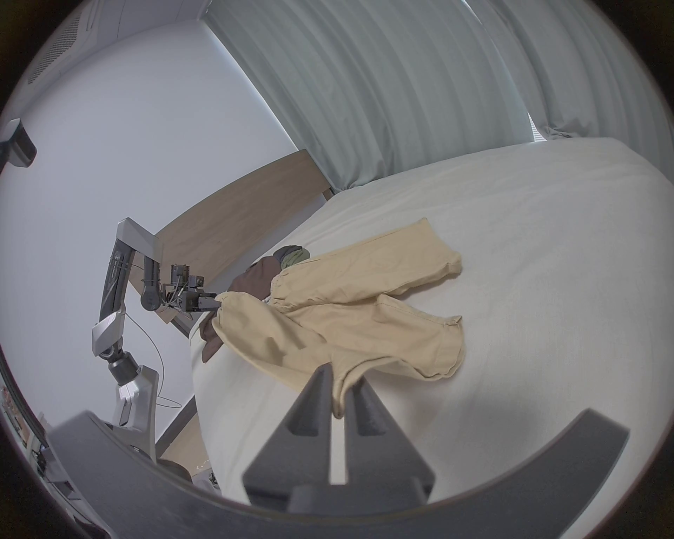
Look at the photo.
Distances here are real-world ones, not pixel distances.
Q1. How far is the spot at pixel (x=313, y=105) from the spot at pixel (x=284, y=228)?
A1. 92.8 cm

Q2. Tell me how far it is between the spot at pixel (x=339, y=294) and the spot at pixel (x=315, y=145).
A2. 142.5 cm

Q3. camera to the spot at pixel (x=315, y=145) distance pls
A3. 127.1 cm

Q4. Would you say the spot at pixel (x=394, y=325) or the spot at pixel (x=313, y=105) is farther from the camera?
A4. the spot at pixel (x=313, y=105)

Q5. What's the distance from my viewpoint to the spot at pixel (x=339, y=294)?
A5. 30.2 cm

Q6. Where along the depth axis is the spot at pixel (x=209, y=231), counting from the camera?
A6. 89.1 cm

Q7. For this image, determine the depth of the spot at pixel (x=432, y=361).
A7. 16.0 cm

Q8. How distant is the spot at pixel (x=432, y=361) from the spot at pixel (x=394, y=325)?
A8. 8.0 cm

